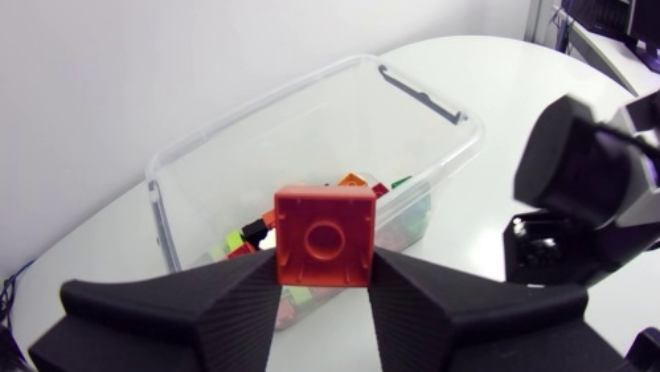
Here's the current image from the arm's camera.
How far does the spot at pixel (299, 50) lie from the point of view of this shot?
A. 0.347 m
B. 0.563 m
B
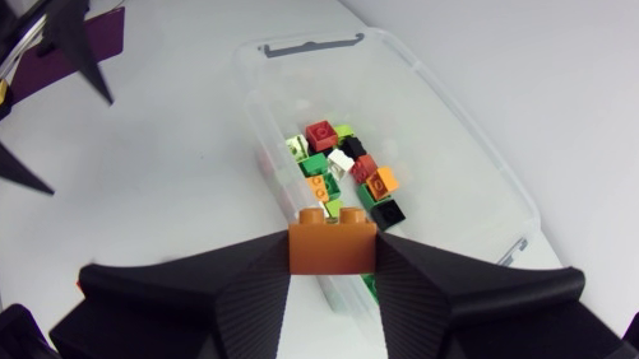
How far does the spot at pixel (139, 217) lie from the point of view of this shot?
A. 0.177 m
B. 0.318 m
B
